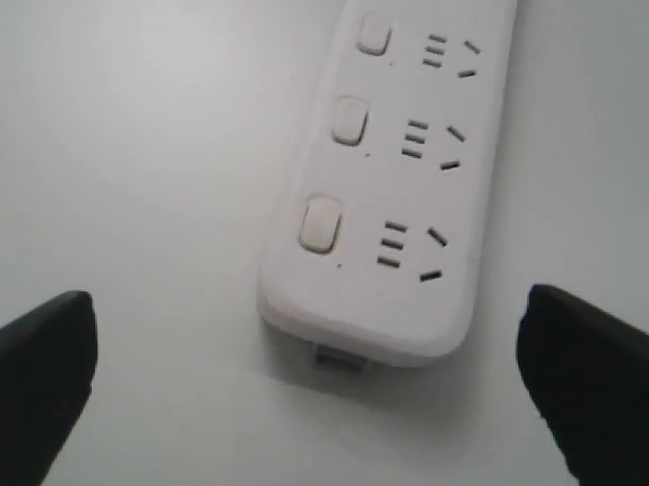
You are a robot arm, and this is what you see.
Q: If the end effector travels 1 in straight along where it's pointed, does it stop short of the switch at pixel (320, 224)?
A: yes
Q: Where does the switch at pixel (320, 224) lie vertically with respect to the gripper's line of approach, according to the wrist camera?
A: 0.3 in up
